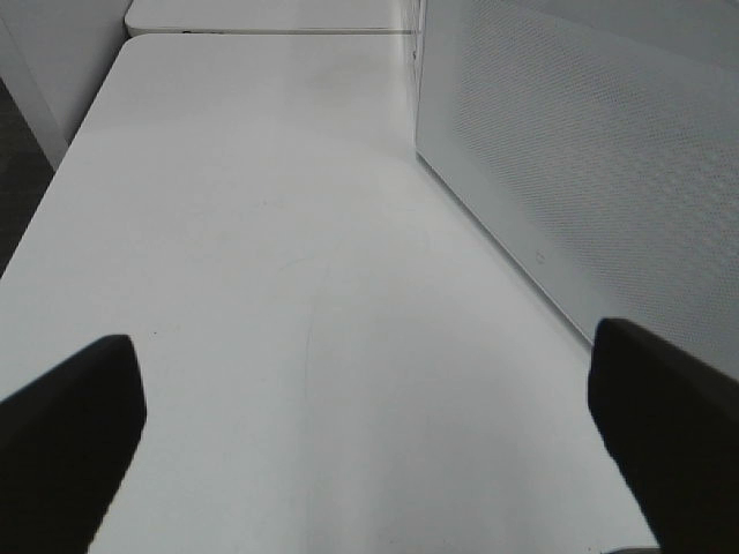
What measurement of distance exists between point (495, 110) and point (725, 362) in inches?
8.61

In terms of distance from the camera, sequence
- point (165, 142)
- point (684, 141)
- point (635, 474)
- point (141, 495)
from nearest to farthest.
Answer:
1. point (635, 474)
2. point (684, 141)
3. point (141, 495)
4. point (165, 142)

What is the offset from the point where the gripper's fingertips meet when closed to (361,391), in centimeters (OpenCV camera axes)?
(-0.4, 6.4, 27.1)

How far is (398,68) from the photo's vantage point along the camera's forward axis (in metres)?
0.665

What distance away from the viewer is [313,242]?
0.484m

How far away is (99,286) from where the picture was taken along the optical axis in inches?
17.91

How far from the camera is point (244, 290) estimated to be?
0.451m

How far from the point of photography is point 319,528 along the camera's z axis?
334mm

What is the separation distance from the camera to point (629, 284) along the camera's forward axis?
0.353 meters

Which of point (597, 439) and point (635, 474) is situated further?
point (597, 439)

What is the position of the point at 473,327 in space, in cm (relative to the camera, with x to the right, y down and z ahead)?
(8.0, 5.6, 42.6)

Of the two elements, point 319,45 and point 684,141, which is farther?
point 319,45

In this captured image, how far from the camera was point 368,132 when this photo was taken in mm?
587

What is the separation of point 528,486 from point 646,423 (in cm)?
27.5

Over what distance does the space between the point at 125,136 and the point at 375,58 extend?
297mm

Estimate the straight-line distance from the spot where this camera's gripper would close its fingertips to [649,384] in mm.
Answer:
54

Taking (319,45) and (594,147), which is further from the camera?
(319,45)

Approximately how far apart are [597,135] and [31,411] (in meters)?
0.322

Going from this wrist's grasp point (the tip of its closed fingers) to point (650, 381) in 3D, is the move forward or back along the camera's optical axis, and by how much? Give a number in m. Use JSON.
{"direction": "back", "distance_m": 0.020}

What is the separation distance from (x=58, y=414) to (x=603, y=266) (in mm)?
344

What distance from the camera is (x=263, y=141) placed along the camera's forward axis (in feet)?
1.898

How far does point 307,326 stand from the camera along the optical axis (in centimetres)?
42.8

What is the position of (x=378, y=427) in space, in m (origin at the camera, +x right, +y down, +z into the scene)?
(0.007, 0.115, 0.374)

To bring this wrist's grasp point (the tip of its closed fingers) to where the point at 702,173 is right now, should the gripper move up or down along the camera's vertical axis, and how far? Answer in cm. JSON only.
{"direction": "up", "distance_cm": 7.0}

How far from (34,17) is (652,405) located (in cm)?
61.6

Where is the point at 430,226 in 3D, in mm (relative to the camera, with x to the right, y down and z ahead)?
(55, -22, 496)

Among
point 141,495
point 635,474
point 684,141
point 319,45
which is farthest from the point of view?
point 319,45
